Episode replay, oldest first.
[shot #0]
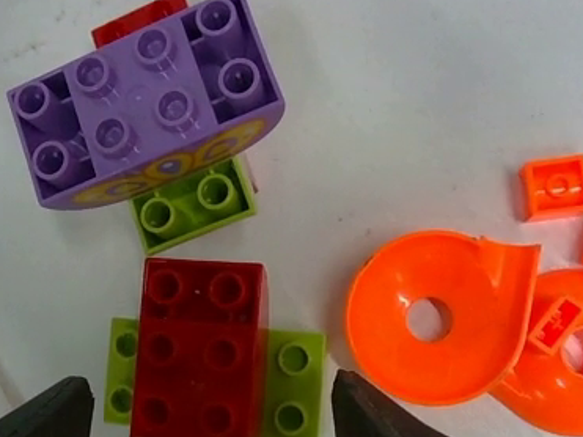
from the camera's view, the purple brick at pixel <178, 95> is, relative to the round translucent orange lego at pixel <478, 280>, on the left.
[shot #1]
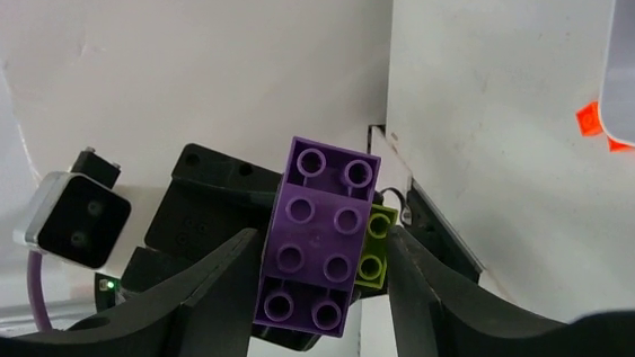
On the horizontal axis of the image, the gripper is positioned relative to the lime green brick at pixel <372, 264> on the left.
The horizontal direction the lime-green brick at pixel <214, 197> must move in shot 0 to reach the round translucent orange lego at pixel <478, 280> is right.
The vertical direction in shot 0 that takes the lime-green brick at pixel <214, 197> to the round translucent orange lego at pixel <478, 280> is down.
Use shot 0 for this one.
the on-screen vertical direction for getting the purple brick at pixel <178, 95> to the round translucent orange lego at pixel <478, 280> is down
